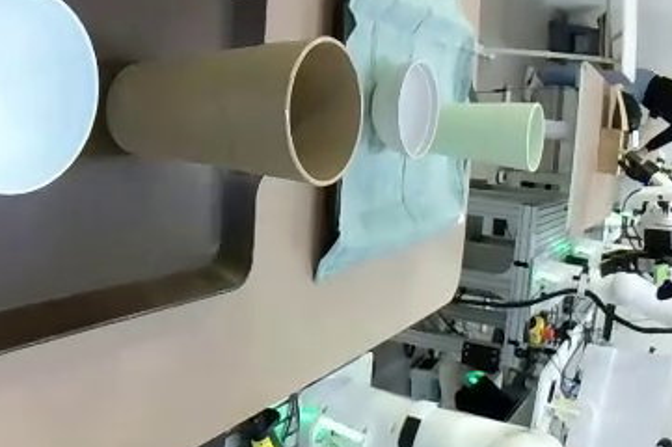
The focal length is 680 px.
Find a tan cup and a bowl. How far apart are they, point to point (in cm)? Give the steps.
Tan cup: pixel (272, 110), depth ~ 35.4 cm
Bowl: pixel (8, 84), depth ~ 33.3 cm
Difference in the image plane ~ 14.7 cm
Depth difference = 35.4 - 33.3 = 2.1 cm
Straight-line distance = sqrt(difference in the image plane**2 + depth difference**2) = sqrt(14.7**2 + 2.1**2) = 14.8 cm
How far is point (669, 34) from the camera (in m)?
4.71
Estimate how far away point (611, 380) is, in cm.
247.4
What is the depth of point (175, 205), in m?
0.52
